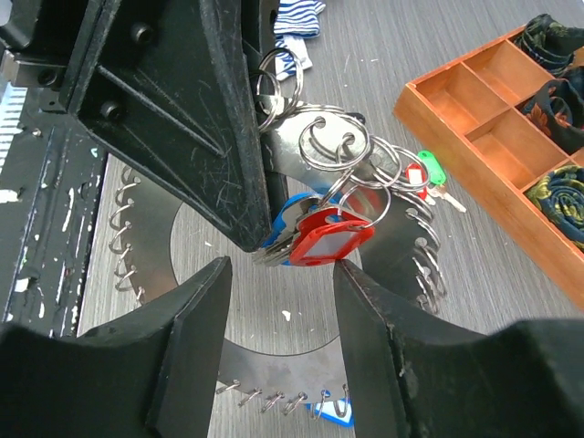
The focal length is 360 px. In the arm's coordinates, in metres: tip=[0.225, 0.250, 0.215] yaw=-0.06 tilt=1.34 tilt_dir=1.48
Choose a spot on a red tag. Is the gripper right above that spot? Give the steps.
Red tag: pixel (325, 242)
Where the gripper would land: (281, 265)
Gap right in the image ≈ 0.013 m
Gap up in the image ≈ -0.001 m
Image right, in the arm's axes = (cos(yaw), sin(yaw)) = (cos(-0.06), sin(-0.06)) = (0.998, -0.060)
Image up, in the arm's axes = (-sin(yaw), cos(yaw)) = (0.060, 0.998)
Move = gap right × image right + gap up × image up = 0.013 × (0.998, -0.060) + (-0.001) × (0.060, 0.998) = (0.013, -0.002) m
Target = tip + move = (0.225, 0.250) + (0.013, -0.002) = (0.238, 0.248) m
Length of the move = √(0.013² + (-0.002)²) = 0.013 m
Lined up (within 0.02 m)? 0.013 < 0.02, so yes
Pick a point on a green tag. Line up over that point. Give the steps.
Green tag: pixel (436, 173)
Where the gripper would land: (281, 265)
Gap right in the image ≈ 0.199 m
Gap up in the image ≈ 0.188 m
Image right, in the arm's axes = (cos(yaw), sin(yaw)) = (cos(-0.06), sin(-0.06)) = (0.998, -0.060)
Image up, in the arm's axes = (-sin(yaw), cos(yaw)) = (0.060, 0.998)
Move = gap right × image right + gap up × image up = 0.199 × (0.998, -0.060) + 0.188 × (0.060, 0.998) = (0.210, 0.176) m
Target = tip + move = (0.225, 0.250) + (0.210, 0.176) = (0.435, 0.426) m
Length of the move = √(0.210² + 0.176²) = 0.274 m
Lined up already (within 0.02 m)? 0.274 ≥ 0.02, so no
